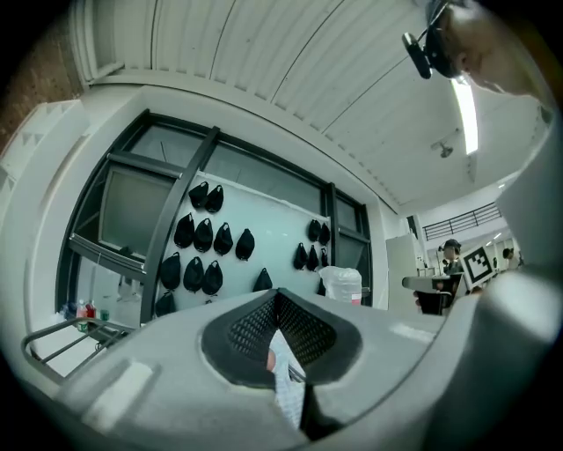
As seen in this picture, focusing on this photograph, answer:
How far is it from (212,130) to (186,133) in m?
0.39

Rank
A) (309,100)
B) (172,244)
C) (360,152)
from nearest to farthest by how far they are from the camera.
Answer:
(172,244)
(309,100)
(360,152)

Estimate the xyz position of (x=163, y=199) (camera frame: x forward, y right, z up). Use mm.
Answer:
(947, -1000, 200)

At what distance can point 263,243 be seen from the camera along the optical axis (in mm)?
1236

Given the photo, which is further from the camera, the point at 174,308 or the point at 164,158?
the point at 164,158

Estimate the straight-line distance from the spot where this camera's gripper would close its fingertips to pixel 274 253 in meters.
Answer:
1.17

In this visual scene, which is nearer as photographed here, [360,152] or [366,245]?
[360,152]

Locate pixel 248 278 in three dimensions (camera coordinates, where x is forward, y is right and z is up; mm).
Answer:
(1080, -251, -484)

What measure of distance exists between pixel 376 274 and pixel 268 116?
102.06 inches

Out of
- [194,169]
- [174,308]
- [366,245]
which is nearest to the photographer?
[174,308]

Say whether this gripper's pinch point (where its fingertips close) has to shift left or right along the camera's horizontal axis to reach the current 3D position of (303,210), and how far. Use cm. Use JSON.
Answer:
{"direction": "right", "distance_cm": 29.4}

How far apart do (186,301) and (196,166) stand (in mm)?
1110

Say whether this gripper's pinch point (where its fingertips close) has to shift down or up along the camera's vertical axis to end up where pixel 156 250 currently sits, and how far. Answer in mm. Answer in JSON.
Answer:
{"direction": "down", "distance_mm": 141}

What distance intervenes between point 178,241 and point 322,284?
57.13 inches

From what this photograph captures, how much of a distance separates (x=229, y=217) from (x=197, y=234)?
1.080ft

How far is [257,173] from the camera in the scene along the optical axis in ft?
5.03

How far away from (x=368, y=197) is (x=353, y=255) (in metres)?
1.09

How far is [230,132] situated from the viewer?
1306 mm

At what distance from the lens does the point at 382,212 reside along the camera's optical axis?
2037 mm

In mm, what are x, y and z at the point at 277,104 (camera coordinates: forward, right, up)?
(1218, -2, 1336)

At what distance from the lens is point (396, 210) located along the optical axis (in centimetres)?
247.2

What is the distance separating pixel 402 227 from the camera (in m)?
2.58

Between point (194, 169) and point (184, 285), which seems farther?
point (194, 169)

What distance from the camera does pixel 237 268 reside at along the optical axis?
1068mm

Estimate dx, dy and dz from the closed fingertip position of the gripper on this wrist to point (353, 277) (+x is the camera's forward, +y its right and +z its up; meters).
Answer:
(0.716, 0.522, -0.337)

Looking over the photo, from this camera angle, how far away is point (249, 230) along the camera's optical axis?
45.10 inches

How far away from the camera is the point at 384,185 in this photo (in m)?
2.11
